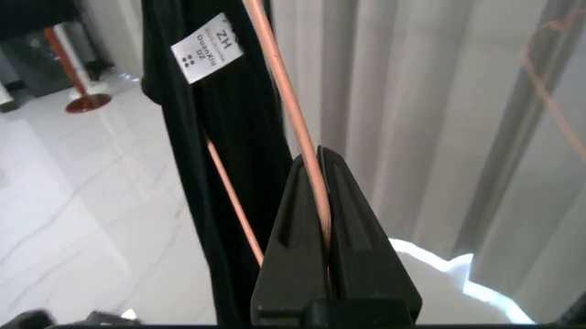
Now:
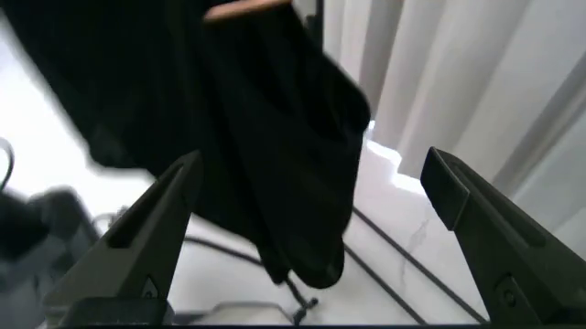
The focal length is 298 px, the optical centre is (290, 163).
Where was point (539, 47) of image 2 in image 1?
[467, 122]
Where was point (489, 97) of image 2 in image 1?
[438, 163]
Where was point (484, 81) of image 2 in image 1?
[431, 151]
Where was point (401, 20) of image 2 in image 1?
[352, 104]
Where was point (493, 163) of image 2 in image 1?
[455, 220]
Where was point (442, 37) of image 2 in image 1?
[389, 117]
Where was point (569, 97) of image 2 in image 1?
[501, 159]
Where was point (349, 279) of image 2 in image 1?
out of view
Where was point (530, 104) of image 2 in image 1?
[472, 167]
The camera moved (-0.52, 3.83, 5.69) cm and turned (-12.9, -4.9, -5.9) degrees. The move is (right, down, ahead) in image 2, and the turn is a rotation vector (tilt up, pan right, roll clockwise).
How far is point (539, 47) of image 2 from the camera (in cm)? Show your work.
In image 1: (467, 122)
Lens distortion: too large to triangulate
Depth ≈ 75.2 cm
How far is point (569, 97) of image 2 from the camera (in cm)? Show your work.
In image 1: (501, 159)
Lens distortion: too large to triangulate
Depth ≈ 75.7 cm
